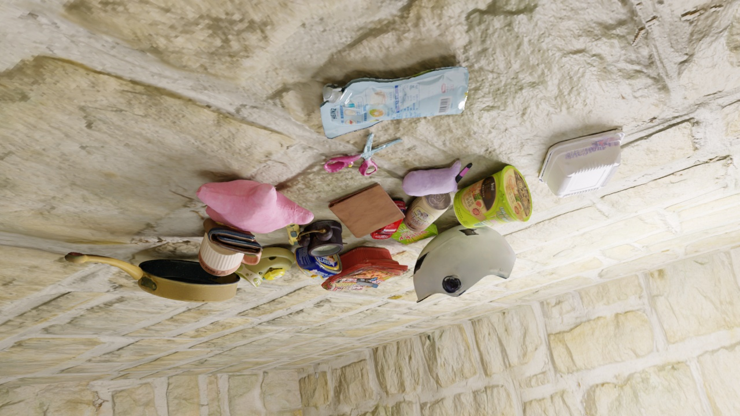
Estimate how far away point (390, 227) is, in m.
1.064
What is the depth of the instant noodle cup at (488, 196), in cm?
103.2
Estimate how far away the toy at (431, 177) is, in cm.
95.6
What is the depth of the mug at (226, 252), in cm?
101.4
